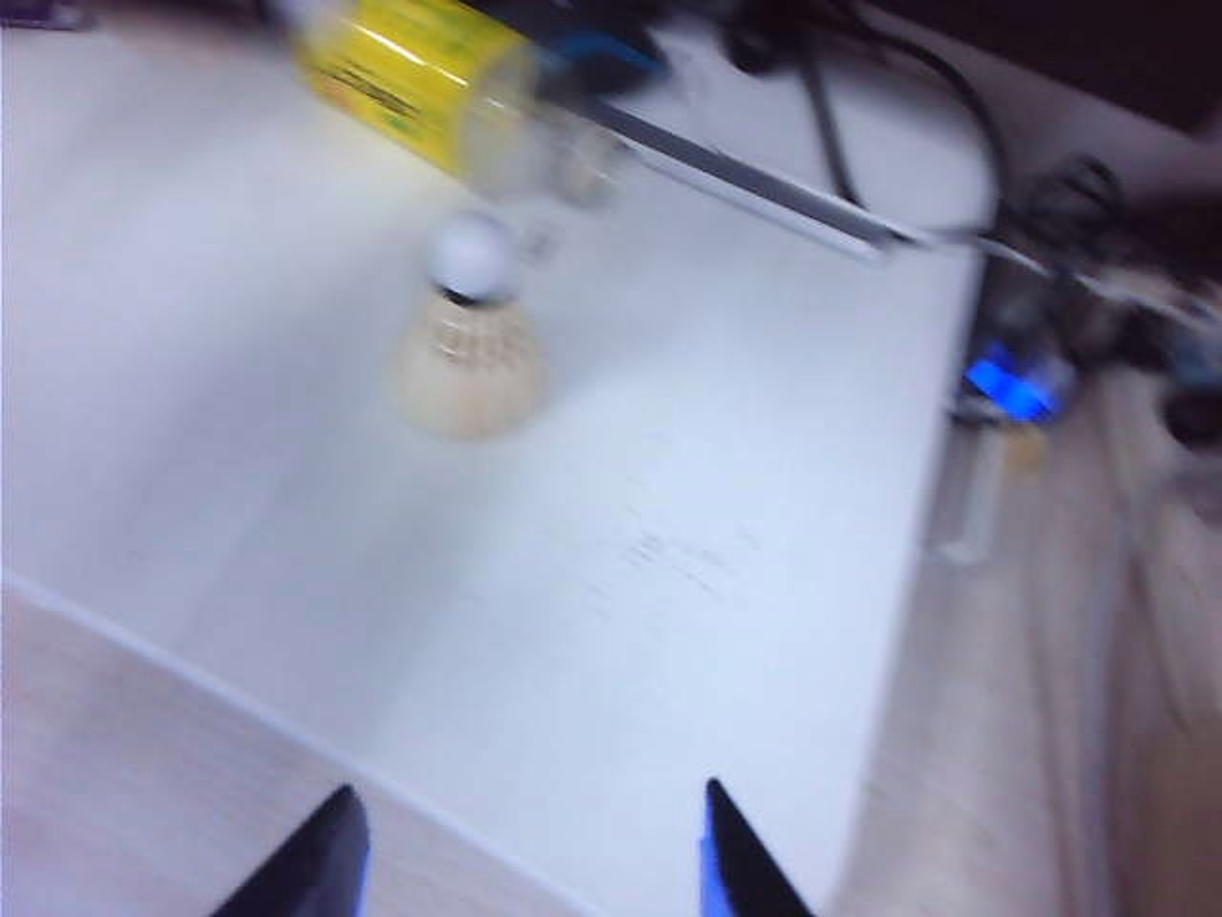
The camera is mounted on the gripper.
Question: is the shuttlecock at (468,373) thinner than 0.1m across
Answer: Yes.

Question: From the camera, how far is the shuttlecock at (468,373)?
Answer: 0.317m.

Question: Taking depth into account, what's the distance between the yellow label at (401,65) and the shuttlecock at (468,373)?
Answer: 0.143m.

